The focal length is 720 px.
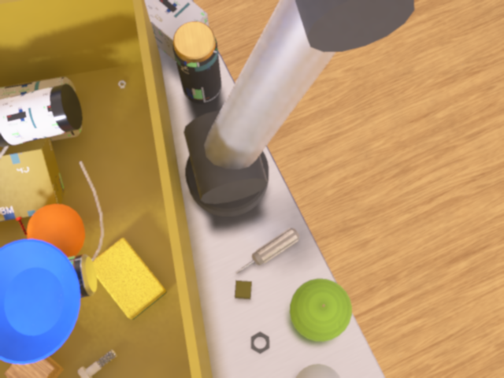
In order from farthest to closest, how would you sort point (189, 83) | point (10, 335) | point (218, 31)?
1. point (218, 31)
2. point (189, 83)
3. point (10, 335)

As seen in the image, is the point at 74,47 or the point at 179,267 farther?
the point at 74,47

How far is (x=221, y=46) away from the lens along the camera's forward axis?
1.93 meters

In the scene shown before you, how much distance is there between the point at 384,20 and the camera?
59.5cm

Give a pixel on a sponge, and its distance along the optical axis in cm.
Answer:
[127, 279], 98.8 cm

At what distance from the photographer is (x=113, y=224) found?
40.94 inches

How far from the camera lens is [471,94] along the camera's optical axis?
6.186 feet

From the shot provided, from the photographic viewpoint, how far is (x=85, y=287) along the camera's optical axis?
88.6cm

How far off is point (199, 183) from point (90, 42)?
0.884 ft

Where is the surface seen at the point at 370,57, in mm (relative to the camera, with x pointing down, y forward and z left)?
(-348, 1917, -314)

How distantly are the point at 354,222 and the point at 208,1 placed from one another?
72.1 centimetres

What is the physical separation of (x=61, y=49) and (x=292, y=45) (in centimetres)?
48.7

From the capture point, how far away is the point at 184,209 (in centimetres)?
103.5

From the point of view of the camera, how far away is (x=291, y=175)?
5.996 ft

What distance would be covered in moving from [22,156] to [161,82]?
0.719ft

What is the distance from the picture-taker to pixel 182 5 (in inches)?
41.48

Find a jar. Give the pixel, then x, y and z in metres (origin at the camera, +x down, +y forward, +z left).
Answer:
(198, 61), at (-0.169, 0.958, 0.071)

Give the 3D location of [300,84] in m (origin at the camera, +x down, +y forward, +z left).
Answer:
(-0.103, 0.714, -0.048)
